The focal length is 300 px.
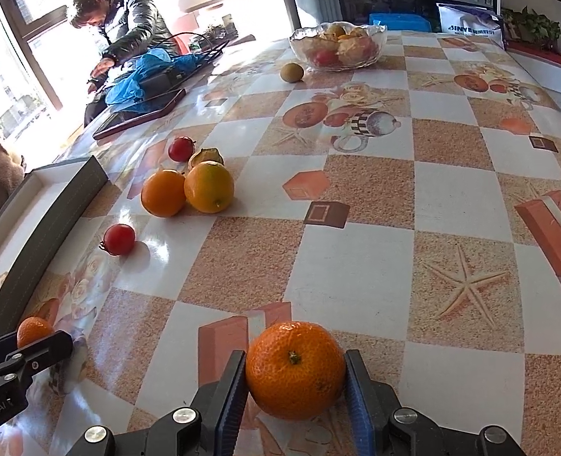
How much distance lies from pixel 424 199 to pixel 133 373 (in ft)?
0.661

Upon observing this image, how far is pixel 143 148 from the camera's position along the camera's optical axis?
325 mm

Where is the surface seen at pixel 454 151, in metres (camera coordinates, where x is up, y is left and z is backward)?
(0.064, -0.130, -0.201)

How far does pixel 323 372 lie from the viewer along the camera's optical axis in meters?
0.094

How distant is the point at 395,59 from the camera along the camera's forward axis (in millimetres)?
351

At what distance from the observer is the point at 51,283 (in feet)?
0.715

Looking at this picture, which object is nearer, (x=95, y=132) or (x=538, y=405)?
(x=538, y=405)

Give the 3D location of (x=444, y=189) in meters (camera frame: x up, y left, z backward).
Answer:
(0.029, -0.105, -0.177)

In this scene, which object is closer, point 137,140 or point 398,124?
point 398,124

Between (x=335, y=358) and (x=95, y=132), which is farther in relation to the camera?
(x=95, y=132)

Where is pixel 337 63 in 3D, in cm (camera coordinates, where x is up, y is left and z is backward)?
(19.9, -6.4, -32.3)

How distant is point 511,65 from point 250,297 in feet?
1.558

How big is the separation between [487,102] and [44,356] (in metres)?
0.430

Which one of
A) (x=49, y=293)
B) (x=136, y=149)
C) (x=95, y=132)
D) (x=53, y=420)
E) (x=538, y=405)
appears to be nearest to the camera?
(x=538, y=405)

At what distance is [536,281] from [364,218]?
10.8 cm

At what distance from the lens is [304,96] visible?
30.7cm

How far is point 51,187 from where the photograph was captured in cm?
35.1

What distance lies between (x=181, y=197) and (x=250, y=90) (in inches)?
8.21

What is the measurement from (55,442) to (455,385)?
0.235 meters

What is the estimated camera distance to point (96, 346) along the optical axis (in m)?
0.161

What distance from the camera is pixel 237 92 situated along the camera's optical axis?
0.360 metres

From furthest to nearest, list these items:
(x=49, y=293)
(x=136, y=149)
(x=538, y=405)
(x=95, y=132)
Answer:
1. (x=95, y=132)
2. (x=136, y=149)
3. (x=49, y=293)
4. (x=538, y=405)

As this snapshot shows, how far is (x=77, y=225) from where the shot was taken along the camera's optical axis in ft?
0.864
